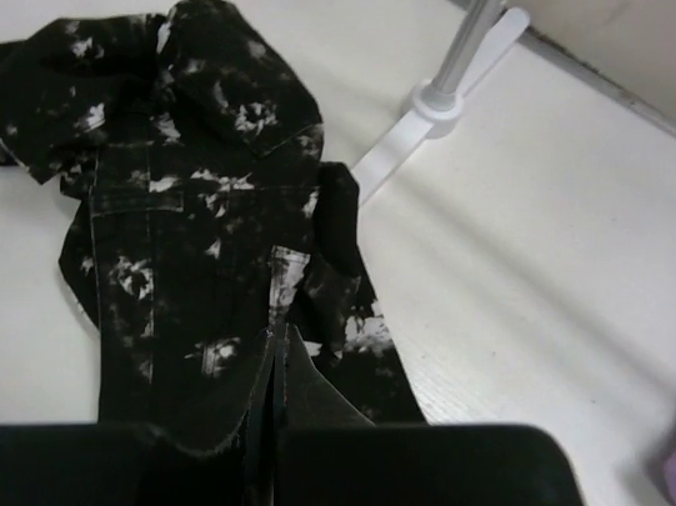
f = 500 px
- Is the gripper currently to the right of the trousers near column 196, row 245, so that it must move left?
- yes
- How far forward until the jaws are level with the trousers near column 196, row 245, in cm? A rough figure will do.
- approximately 16 centimeters
